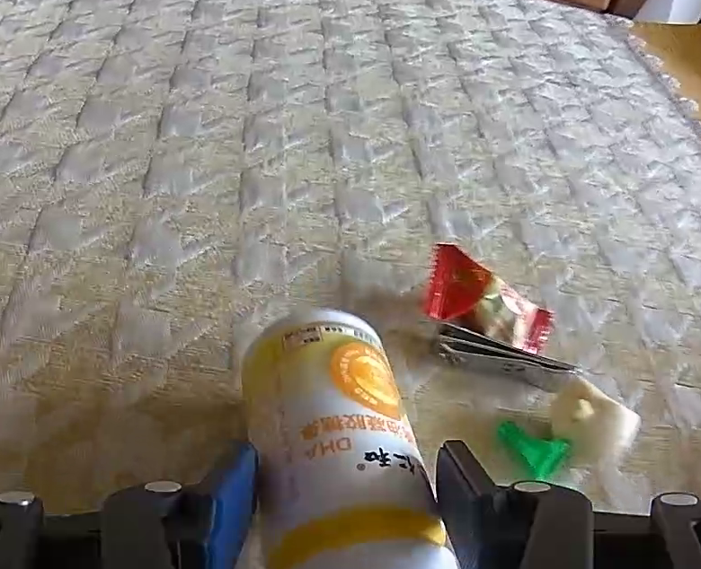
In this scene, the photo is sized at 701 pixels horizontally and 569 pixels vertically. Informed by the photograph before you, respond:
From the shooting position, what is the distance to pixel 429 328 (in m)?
0.26

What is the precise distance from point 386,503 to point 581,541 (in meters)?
0.05

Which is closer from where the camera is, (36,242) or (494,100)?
(36,242)

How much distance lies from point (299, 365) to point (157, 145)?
0.20 metres

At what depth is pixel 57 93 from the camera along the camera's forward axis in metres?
0.33

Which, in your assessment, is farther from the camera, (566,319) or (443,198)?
(443,198)

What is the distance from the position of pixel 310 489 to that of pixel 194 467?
0.09 metres

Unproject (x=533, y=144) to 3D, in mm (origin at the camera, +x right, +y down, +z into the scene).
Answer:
(105, -81, 373)

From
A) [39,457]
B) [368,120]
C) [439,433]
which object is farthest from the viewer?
[368,120]

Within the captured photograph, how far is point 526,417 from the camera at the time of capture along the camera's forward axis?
239 millimetres

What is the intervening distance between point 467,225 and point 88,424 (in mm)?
190

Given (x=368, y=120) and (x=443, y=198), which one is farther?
(x=368, y=120)

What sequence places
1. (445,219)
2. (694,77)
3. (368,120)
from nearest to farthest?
(445,219) < (368,120) < (694,77)

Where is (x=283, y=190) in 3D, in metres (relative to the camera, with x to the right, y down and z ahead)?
(-0.030, -0.043, 0.304)

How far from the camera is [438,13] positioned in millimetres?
485

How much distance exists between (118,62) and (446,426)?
27.8cm

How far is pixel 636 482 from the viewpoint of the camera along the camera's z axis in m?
0.23

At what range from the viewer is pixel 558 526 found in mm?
89

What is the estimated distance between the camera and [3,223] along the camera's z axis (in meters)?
0.26

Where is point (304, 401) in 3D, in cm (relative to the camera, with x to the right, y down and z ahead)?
(-1.0, 2.5, 14.1)

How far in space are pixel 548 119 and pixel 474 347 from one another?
0.696ft

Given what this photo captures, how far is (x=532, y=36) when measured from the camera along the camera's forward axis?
49.0cm

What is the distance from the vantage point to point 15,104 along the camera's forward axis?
0.32 metres
